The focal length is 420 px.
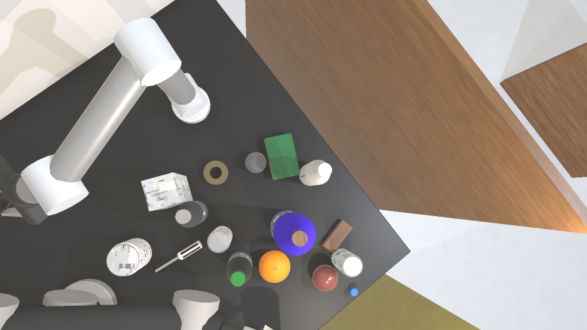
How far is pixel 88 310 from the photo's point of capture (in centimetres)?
88.5

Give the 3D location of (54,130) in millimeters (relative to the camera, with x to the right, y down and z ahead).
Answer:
(-612, -88, 1089)

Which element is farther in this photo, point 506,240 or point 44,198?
point 506,240

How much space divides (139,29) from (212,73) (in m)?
0.491

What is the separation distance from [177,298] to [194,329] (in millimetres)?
80

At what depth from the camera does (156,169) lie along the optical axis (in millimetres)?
1108

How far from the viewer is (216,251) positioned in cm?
97.8

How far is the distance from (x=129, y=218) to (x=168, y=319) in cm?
29.6

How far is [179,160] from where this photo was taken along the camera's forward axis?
111.6cm

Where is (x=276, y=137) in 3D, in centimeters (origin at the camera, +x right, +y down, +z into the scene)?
(-4.4, -7.1, 111.4)

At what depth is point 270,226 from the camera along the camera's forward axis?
43.66 inches

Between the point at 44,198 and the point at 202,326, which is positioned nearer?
the point at 44,198

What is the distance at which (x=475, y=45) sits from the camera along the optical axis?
87.26 inches

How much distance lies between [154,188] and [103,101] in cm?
28.2

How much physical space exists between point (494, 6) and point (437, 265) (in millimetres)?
1389

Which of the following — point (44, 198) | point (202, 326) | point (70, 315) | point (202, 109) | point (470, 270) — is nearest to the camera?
point (44, 198)

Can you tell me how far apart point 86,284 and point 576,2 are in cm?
266.1

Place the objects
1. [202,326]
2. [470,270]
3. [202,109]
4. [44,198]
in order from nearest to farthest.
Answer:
1. [44,198]
2. [202,326]
3. [202,109]
4. [470,270]

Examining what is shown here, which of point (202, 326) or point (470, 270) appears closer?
point (202, 326)

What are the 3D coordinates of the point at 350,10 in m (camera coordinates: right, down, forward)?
(0.122, -0.330, 0.907)

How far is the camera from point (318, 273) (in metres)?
1.079

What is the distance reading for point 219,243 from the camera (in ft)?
3.217

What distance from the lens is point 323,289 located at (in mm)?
1077
